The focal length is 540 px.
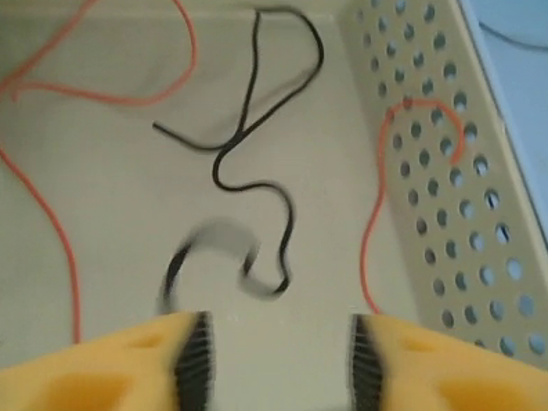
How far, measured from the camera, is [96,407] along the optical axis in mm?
69

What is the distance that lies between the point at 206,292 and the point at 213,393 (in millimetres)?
42

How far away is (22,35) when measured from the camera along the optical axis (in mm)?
243

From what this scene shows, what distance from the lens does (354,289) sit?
0.866ft

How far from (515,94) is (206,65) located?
0.199 m

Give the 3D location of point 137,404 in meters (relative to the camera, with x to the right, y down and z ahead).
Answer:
(-0.016, 0.024, 0.066)

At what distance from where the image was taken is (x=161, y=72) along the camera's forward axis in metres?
0.262

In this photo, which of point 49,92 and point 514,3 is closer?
point 49,92

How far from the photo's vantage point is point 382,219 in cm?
27.9

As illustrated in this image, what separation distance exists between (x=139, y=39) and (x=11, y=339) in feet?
0.482

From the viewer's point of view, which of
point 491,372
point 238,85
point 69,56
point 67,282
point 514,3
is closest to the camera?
point 491,372

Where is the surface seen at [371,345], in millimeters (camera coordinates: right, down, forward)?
(15, 22, 85)

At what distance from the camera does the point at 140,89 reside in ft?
0.839

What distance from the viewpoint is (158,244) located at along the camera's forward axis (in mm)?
239

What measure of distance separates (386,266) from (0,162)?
0.604ft

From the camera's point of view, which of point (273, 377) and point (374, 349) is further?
point (273, 377)

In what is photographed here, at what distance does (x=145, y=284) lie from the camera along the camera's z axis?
0.764 feet

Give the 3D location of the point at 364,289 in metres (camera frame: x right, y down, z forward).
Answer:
(0.044, 0.041, 0.265)

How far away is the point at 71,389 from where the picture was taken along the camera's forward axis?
0.074m

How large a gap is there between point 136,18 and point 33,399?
0.229m

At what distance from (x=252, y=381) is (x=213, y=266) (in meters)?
0.052

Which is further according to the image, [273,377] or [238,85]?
[238,85]

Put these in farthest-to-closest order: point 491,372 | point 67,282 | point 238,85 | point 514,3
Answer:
1. point 514,3
2. point 238,85
3. point 67,282
4. point 491,372
